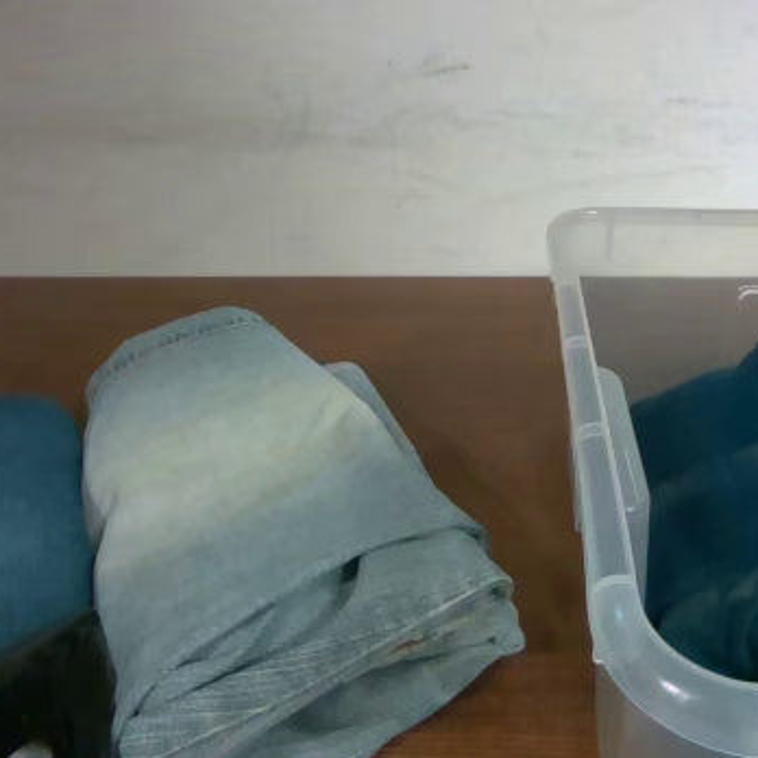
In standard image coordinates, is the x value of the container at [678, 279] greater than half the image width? Yes
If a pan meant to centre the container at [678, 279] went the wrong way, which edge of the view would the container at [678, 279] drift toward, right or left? Right
